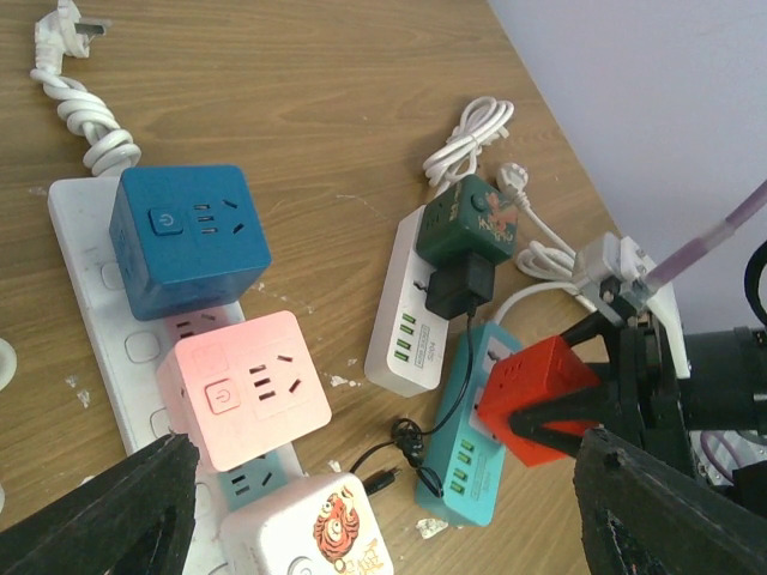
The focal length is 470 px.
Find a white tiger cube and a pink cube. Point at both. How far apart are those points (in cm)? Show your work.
White tiger cube: at (318, 527), depth ~ 20.5 cm
Pink cube: at (246, 385), depth ~ 20.8 cm
Difference in the image plane ~ 7.0 cm
Depth difference = 20.8 - 20.5 = 0.3 cm
Straight-line distance = sqrt(difference in the image plane**2 + depth difference**2) = sqrt(7.0**2 + 0.3**2) = 7.0 cm
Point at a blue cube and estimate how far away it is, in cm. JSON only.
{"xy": [186, 237], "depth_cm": 21.8}
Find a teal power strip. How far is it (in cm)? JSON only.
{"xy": [460, 460], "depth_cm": 33.3}
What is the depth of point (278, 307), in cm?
33.2
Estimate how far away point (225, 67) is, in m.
0.38
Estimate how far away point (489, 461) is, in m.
0.35
